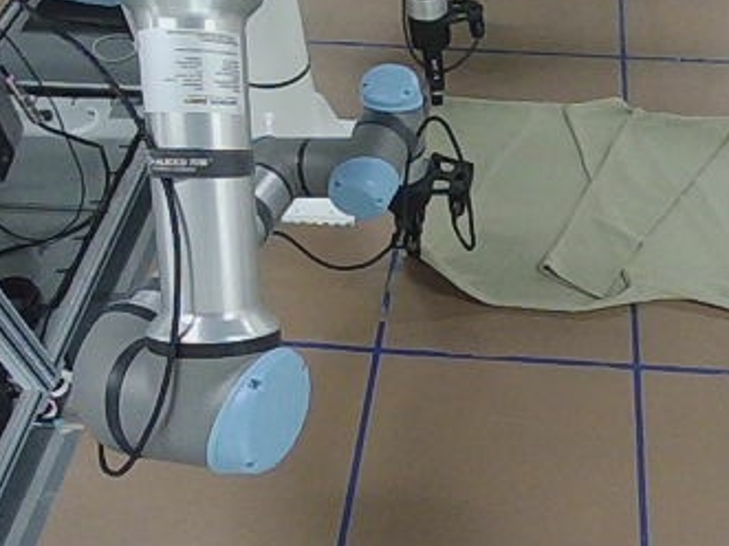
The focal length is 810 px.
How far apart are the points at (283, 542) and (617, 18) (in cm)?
135.5
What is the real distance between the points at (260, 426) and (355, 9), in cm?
139.3
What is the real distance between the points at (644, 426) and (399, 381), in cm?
36.7
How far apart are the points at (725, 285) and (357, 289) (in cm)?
59.6
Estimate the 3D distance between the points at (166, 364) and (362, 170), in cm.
37.6
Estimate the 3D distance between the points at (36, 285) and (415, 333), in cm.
153.3
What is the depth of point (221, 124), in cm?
65.9
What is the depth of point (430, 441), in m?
1.16
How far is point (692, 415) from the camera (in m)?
1.19
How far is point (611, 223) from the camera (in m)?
1.40
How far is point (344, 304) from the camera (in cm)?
131.1
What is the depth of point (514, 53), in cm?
171.2
